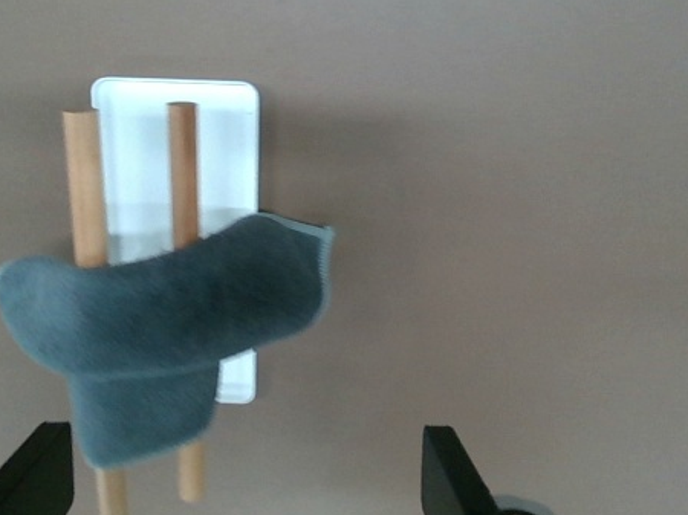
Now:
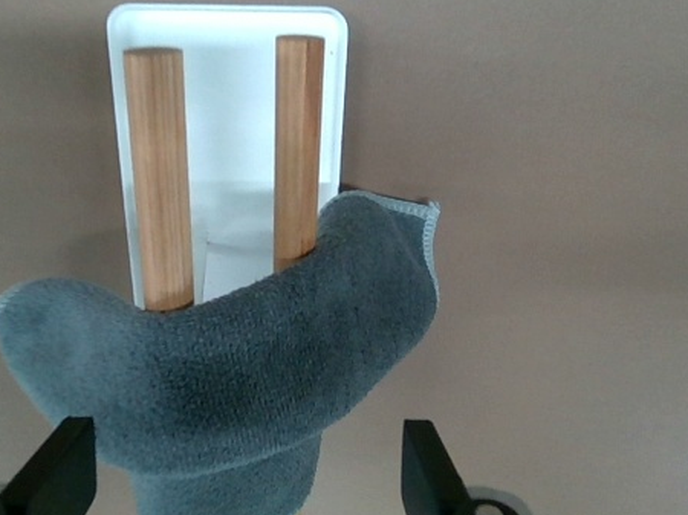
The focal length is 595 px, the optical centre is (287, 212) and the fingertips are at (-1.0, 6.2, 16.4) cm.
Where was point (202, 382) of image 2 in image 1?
[104, 314]
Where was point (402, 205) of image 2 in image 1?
[303, 227]
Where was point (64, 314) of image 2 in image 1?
[34, 274]
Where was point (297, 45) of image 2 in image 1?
[178, 108]
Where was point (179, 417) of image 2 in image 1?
[88, 335]
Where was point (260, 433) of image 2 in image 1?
[145, 355]
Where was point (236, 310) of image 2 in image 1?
[130, 271]
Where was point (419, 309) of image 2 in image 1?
[301, 301]
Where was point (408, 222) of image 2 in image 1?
[307, 239]
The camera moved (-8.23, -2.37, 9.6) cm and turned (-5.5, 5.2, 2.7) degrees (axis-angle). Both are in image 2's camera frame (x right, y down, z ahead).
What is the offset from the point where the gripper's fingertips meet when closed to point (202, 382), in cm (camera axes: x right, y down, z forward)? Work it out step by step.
Same point in image 1: (104, 314)
Lens distortion: small
With the camera's turn undone = (104, 314) rotated by (5.5, -5.2, -2.7) degrees = (50, 268)
Parallax in x = 50 - 202 = -152 px
Pixels from centre = 50 - 287 = -237 px
Depth = (focal length · move right - pixels from centre · move ahead) / parallax = (595 · (-8.23) - (-237) · 9.6) / (-152) = (-4896.85 - (-2275.2)) / (-152) = -2621.65 / (-152) = 17.2 cm
Right of the camera = (x - centre x) · depth / focal length = (202 - 287) · 17.2 / 595 = -2.5 cm
Down from the camera = (y - centre y) · depth / focal length = (382 - 212) · 17.2 / 595 = 4.9 cm
Offset = (right, down, depth) - fingertips = (-2.5, 4.9, 17.2) - (-1.0, 6.2, 16.4) = (-1.5, -1.3, 0.8) cm
If I closed now, would that point be between the fingertips? maybe
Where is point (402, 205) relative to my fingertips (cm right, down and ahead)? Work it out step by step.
Same point in image 1: (303, 227)
Lens distortion: small
With the camera's turn undone = (303, 227) rotated by (5.5, -5.2, -2.7) degrees = (248, 170)
Parallax in x = 248 - 402 = -154 px
Pixels from centre = 248 - 287 = -39 px
Depth = (focal length · move right - pixels from centre · move ahead) / parallax = (595 · (-8.23) - (-39) · 9.6) / (-154) = (-4896.85 - (-374.4)) / (-154) = -4522.45 / (-154) = 29.4 cm
Right of the camera = (x - centre x) · depth / focal length = (402 - 287) · 29.4 / 595 = 5.7 cm
Down from the camera = (y - centre y) · depth / focal length = (205 - 212) · 29.4 / 595 = -0.3 cm
Offset = (right, down, depth) - fingertips = (5.7, -0.3, 29.4) - (-1.0, 6.2, 16.4) = (6.7, -6.5, 13.0) cm
If I closed now, would that point be between the fingertips? no
